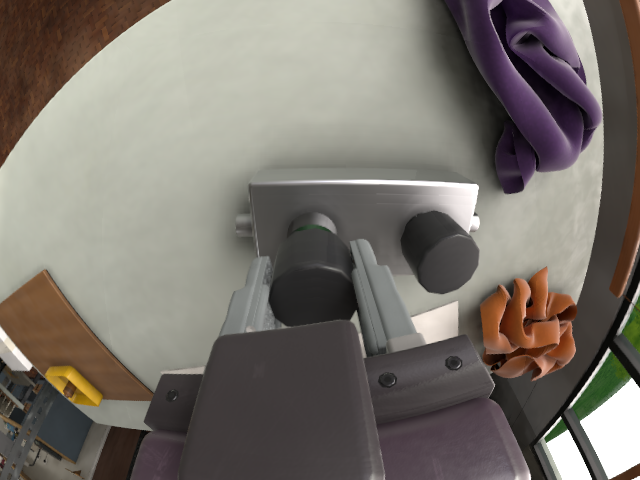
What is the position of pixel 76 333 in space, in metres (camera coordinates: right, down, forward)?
(-0.376, 0.145, 0.294)

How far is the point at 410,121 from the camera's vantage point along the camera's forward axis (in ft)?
0.65

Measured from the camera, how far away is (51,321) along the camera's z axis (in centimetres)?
28.5

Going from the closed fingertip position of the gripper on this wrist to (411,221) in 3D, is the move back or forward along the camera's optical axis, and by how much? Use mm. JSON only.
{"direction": "forward", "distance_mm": 24}

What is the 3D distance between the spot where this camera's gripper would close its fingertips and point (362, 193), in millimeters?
63

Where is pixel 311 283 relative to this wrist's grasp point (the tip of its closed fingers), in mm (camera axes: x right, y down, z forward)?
(0, 3, -34)

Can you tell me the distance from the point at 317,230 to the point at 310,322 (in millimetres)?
49

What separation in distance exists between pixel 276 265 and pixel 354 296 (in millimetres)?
41

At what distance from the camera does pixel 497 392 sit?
3.987 ft

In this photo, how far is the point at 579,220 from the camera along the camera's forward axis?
0.25m

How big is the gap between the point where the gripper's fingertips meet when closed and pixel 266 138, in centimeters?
11.2

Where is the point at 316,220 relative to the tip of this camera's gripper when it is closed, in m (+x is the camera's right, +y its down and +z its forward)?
(0.002, -0.029, 0.018)

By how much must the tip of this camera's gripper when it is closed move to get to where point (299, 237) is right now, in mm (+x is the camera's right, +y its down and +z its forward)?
(-7, -18, -12)

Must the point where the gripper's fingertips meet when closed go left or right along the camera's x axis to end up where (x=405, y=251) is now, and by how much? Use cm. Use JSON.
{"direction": "right", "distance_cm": 6.1}

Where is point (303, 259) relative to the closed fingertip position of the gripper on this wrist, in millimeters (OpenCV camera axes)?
(-4, -8, -32)

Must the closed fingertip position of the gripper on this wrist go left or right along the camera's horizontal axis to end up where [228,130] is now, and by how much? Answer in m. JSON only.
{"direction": "left", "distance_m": 0.068}

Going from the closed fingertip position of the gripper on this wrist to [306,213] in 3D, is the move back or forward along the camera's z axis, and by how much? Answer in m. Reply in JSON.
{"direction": "forward", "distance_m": 0.029}

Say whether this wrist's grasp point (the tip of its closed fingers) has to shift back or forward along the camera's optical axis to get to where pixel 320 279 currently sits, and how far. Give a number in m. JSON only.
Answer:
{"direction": "back", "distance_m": 0.034}

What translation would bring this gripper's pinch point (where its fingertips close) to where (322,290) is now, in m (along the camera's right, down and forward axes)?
(0.005, 0.007, -0.031)

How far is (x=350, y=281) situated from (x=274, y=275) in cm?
3.5
